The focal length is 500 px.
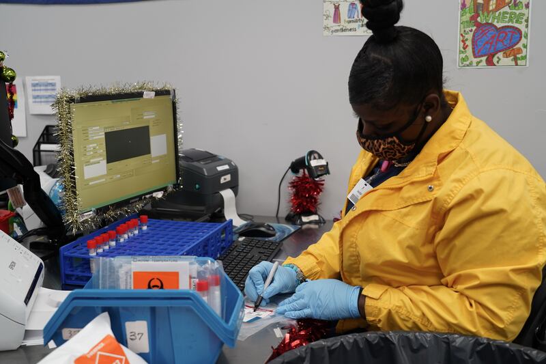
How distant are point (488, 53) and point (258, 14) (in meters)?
0.94

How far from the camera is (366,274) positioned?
1.18 meters

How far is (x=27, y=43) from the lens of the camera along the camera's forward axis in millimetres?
2439

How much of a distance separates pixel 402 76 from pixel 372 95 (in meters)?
0.07

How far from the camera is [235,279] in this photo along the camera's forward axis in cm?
137

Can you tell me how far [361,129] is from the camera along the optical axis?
1192 millimetres

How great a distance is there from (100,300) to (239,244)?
869 millimetres

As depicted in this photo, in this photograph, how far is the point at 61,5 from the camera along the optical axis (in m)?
2.36

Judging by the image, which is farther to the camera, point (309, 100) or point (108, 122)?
point (309, 100)

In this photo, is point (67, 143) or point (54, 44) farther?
point (54, 44)

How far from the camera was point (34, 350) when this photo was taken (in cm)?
103

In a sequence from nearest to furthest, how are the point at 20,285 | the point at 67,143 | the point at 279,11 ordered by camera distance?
the point at 20,285, the point at 67,143, the point at 279,11

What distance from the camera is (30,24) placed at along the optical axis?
7.94 feet

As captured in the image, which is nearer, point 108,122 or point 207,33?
point 108,122

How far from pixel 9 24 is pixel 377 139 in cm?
211

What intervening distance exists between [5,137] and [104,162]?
14.6 inches

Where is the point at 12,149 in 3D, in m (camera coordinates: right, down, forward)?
(-0.77, -0.10, 1.48)

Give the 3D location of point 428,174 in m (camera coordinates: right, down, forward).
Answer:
(0.34, -0.02, 1.08)

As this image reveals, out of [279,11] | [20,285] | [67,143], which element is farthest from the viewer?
[279,11]

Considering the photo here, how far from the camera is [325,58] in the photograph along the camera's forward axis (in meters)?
2.06

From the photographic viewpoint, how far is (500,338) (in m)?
1.00

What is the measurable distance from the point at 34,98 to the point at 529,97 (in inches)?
87.9

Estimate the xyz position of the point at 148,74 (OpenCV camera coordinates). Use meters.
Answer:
(-0.58, -0.50, 2.32)
